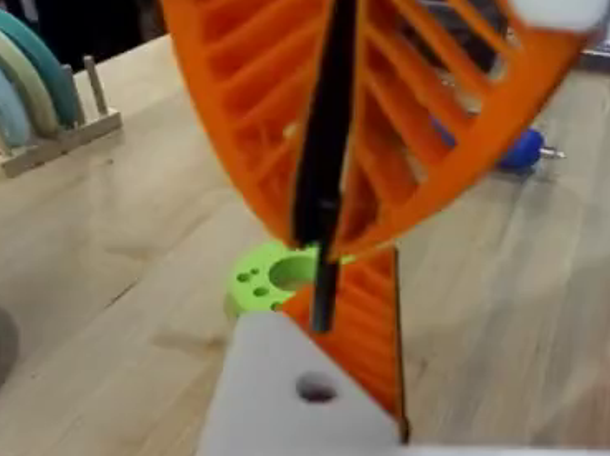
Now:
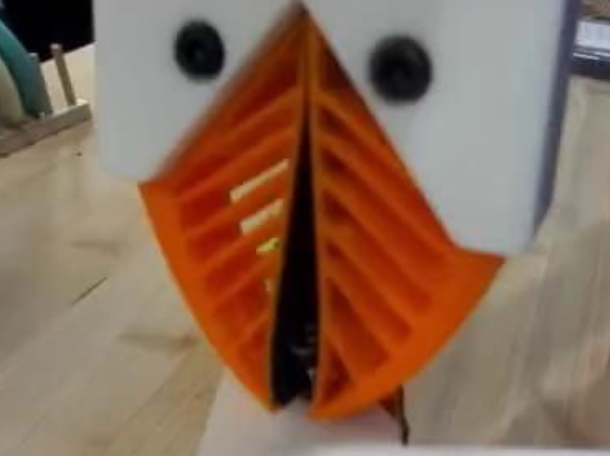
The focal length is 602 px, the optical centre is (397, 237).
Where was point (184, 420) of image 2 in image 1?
hidden
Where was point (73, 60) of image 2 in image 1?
[105, 69]
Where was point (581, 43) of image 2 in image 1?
[609, 42]
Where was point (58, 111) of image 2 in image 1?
[90, 121]
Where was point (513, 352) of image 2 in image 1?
[537, 354]
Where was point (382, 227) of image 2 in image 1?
moved
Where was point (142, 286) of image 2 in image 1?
[172, 290]
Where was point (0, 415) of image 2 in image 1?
[38, 415]
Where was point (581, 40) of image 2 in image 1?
out of view
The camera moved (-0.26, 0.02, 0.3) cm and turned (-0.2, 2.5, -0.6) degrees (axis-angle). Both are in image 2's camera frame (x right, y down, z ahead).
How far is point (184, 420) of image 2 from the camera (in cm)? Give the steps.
Same point in image 1: hidden, so can't triangulate
Depth ≈ 32.3 cm
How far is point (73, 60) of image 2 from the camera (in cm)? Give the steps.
Same point in image 1: (105, 69)
Lens distortion: small
Corrected for the turn = (105, 69) rotated by (0.2, -2.5, 0.6) degrees = (73, 60)
Disparity in x = 73 - 73 = 0 px, too small to triangulate
Depth ≈ 69.8 cm
